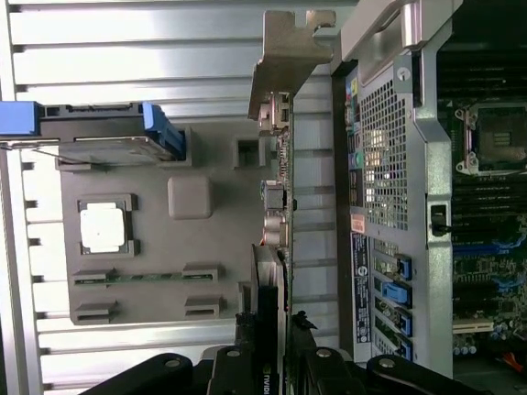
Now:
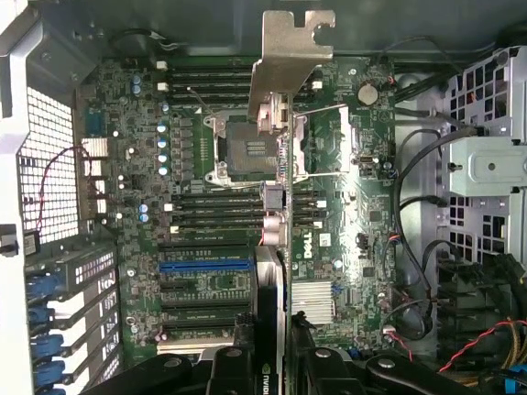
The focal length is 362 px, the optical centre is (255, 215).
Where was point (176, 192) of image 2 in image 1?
hidden
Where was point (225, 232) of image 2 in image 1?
[471, 219]
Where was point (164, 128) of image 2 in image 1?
hidden
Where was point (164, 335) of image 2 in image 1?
hidden
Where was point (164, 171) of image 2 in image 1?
hidden
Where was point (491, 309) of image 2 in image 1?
out of view
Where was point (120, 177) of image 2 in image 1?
hidden
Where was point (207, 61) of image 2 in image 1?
[459, 57]
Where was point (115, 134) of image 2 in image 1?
hidden
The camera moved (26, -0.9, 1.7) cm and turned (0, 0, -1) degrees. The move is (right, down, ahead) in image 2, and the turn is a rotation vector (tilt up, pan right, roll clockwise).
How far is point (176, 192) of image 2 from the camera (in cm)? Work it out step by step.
In image 1: hidden, so can't triangulate
Depth ≈ 35.9 cm
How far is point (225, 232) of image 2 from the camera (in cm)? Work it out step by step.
In image 1: (471, 219)
Lens distortion: small
Without the rotation = (471, 219) rotated by (0, 0, 1) degrees = (471, 223)
Parallax in x = 471 − 225 = 246 px
Pixels from centre = 471 − 255 = 216 px
Depth = (focal length × move right − pixels from centre × move ahead) ÷ parallax = (362 × 26 − 216 × 1.7) ÷ 246 = (9412 − 367.2) ÷ 246 = 9044.8 ÷ 246 = 36.8 cm
